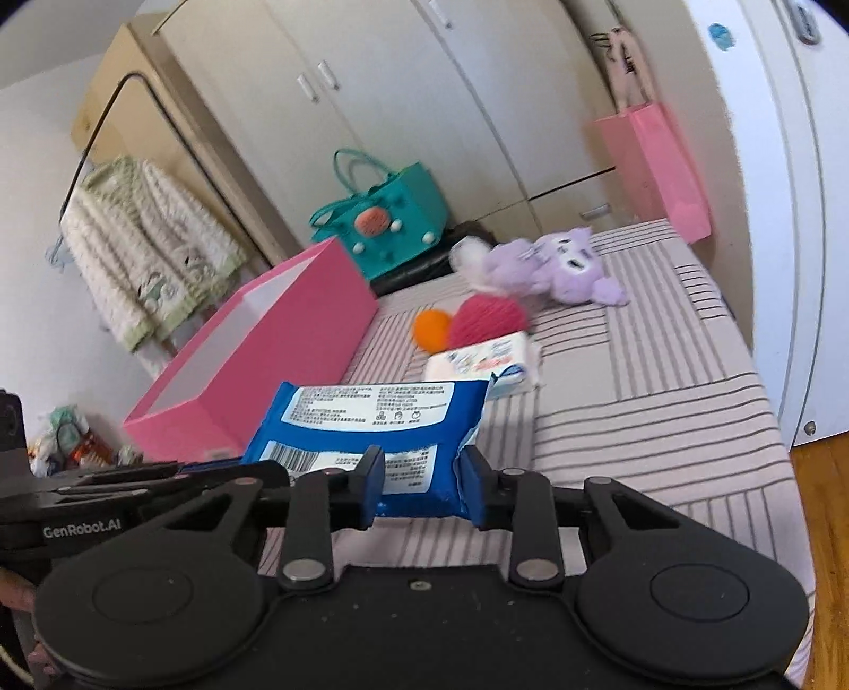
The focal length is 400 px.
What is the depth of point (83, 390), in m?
1.253
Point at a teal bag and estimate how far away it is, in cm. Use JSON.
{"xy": [384, 226], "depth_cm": 94.0}
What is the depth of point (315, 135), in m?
0.993
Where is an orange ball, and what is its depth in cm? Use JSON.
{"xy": [431, 324], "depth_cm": 33.3}
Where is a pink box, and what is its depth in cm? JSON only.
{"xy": [296, 324], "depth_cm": 36.9}
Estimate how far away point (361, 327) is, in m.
0.469
